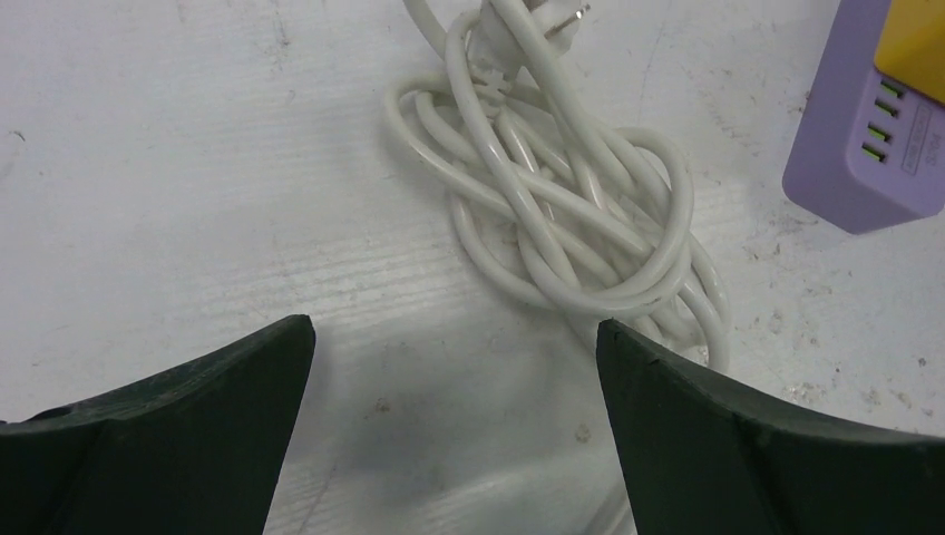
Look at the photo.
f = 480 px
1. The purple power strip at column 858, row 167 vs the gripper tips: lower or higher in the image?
higher
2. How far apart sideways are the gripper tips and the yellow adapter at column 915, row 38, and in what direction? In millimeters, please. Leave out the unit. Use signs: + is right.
173
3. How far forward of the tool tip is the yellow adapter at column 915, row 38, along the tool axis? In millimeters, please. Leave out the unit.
105
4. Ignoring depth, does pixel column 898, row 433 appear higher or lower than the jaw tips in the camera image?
lower
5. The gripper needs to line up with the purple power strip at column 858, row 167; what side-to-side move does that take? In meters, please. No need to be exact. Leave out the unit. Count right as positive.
0.16
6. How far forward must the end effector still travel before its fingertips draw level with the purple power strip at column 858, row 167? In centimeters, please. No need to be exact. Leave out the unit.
7
